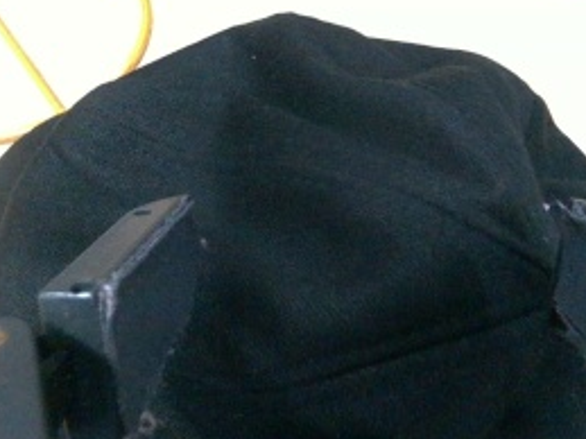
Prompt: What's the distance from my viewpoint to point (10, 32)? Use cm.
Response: Roughly 27.1 cm

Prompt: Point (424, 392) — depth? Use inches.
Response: Roughly 4.6 in

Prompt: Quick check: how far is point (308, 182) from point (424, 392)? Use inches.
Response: Roughly 2.4 in

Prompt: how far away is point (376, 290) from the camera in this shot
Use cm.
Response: Roughly 11.7 cm

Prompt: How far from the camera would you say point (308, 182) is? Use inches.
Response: Roughly 5.2 in

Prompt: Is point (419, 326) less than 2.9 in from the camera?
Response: No

